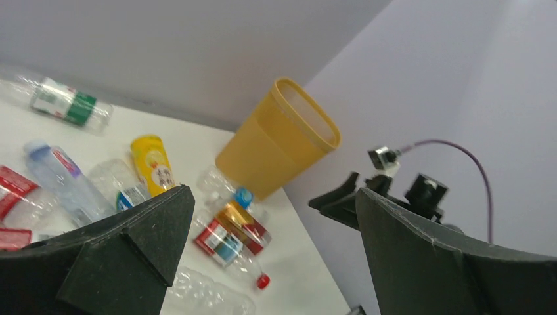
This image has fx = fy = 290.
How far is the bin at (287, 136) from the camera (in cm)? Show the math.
True size ≈ 21.1 cm
Edges: (247, 118), (308, 166)
Size in the image = √((308 − 247)² + (166 − 118)²) = 78 px
Distance = focal length × true size / size in the image = 290 × 21.1 / 78 = 78.4 cm
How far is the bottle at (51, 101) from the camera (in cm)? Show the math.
True size ≈ 6.6 cm
Edges: (47, 114), (58, 82)
Size in the image = √((58 − 47)² + (114 − 82)²) = 34 px
Distance = focal length × true size / size in the image = 290 × 6.6 / 34 = 56.3 cm
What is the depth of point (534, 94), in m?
0.696
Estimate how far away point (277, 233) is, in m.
0.849
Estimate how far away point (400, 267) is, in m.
0.092
